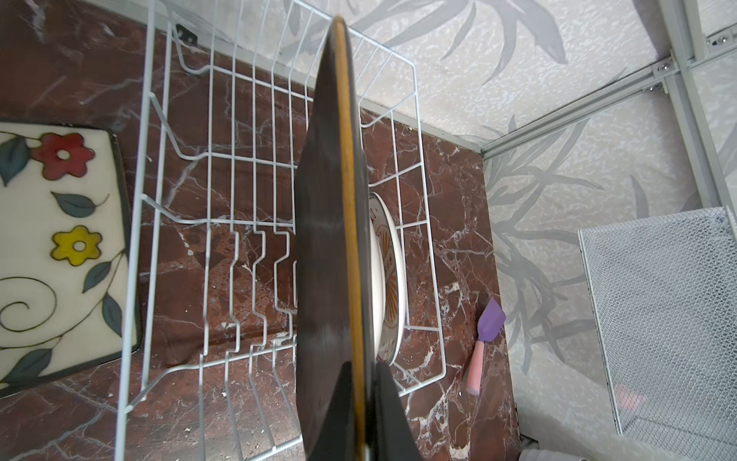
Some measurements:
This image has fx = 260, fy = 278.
<question>Out of pixel (629, 425) and pixel (568, 434), which is closer in?</question>
<answer>pixel (629, 425)</answer>
<question>I want to know how far pixel (245, 363) is from pixel (568, 434). I need it in cm. Roughly is fine.</question>
<answer>about 74 centimeters</answer>
<question>What's the depth of the purple spatula at pixel (483, 347) in this frame (cm)? Roughly is fine.</question>
<answer>about 56 centimeters</answer>
<question>pixel (656, 413) or pixel (568, 193) nearer to camera</question>
<answer>pixel (656, 413)</answer>
